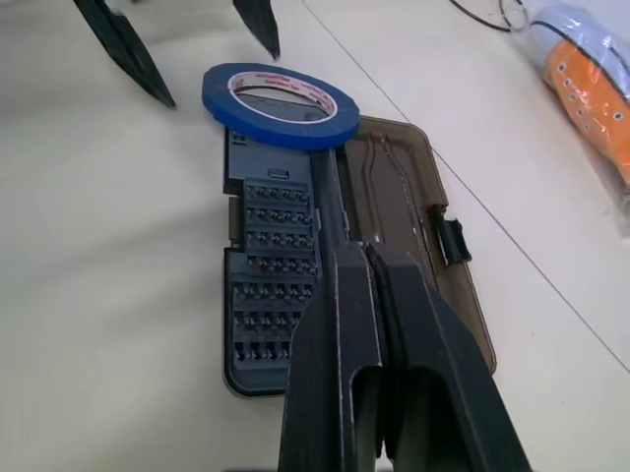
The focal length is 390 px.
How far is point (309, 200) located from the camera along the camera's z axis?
0.25 meters

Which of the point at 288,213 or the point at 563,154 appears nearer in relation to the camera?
the point at 288,213

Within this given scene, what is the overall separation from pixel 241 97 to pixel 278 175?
0.06 m

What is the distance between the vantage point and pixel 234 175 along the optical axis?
0.781ft

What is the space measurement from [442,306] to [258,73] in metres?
0.25

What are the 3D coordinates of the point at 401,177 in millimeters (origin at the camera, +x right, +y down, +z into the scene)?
(73, -47, 313)

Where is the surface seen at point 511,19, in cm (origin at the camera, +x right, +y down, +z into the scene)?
(29.1, -31.6, 55.8)

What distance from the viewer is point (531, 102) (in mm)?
485

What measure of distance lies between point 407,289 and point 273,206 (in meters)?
0.18

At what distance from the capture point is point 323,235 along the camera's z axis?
239mm

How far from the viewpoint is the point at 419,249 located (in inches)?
11.03

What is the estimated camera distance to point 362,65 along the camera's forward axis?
398 millimetres

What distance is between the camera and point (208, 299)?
8.45 inches

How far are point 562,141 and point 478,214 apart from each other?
0.23 m

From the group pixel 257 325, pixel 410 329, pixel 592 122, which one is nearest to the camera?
pixel 410 329

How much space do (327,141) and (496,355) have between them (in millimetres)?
185

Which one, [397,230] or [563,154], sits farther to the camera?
[563,154]

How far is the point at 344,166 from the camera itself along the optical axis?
292 mm

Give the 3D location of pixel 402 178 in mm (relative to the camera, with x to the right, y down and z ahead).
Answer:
(73, -46, 312)

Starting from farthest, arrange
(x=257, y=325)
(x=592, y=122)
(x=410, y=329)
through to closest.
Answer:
(x=592, y=122) > (x=257, y=325) > (x=410, y=329)

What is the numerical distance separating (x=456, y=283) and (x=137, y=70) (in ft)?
0.83

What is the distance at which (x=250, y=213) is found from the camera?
233mm
